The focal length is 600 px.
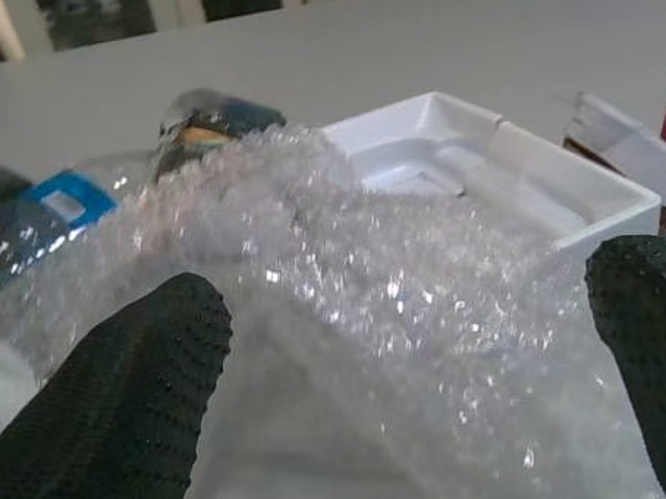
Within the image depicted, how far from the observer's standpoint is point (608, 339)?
8.9cm

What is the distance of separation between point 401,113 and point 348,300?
0.683ft

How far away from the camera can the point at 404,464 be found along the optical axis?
0.121 m

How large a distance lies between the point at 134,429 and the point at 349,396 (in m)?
0.056

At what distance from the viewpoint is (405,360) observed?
0.114 metres

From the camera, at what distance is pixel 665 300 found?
0.077 metres

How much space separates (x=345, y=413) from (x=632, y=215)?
0.453 feet

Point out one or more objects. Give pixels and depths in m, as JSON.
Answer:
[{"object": "bubble wrap", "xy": [373, 282], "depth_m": 0.120}]

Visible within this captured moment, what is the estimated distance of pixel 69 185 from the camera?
24.1 centimetres

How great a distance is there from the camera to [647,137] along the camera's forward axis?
24.1cm

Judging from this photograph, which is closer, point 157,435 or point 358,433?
point 157,435

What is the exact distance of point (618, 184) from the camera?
21.5 centimetres

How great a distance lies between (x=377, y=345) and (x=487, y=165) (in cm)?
17.9

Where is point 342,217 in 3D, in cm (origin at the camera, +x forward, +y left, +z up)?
(14.0, -0.3, 0.7)

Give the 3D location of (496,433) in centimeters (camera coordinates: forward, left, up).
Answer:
(11.5, -3.2, -3.6)

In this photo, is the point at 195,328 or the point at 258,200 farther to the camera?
the point at 258,200

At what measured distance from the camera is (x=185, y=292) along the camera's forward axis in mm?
91

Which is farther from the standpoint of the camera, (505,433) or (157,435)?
(505,433)
